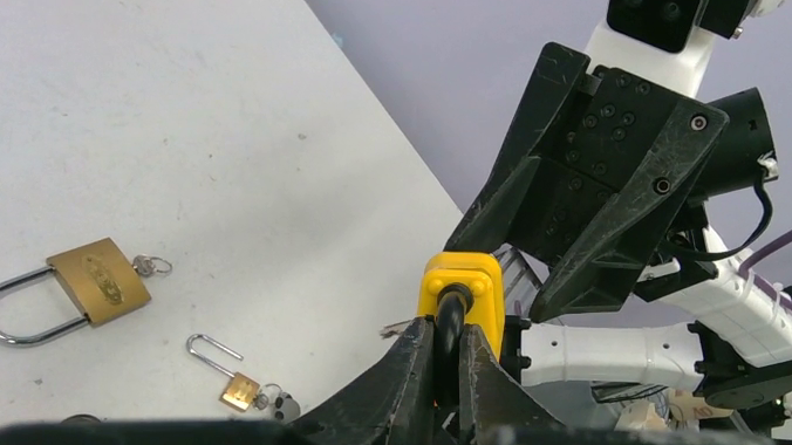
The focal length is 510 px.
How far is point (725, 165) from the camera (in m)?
0.290
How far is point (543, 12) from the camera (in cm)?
68.1
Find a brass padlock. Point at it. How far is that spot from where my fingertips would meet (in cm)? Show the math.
Where the fingertips would meet: at (448, 332), depth: about 14.9 cm
Brass padlock: at (94, 271), depth: about 43.1 cm
Ahead = object depth - fingertip depth = 43.1 - 14.9 = 28.2 cm
Right of the fingertips: about -31.4 cm
Down from the fingertips: about -2.0 cm
Total distance = sqrt(ahead^2 + right^2 + down^2) = sqrt(28.2^2 + (-31.4)^2 + (-2.0)^2) = 42.3 cm
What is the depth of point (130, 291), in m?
0.445
